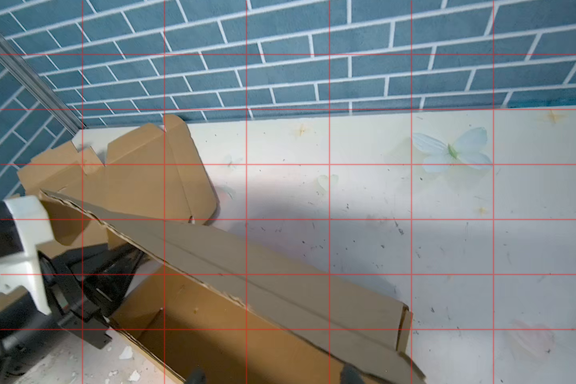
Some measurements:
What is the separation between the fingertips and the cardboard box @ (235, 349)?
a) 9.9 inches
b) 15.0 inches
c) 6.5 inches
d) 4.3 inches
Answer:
a) 9.9 inches
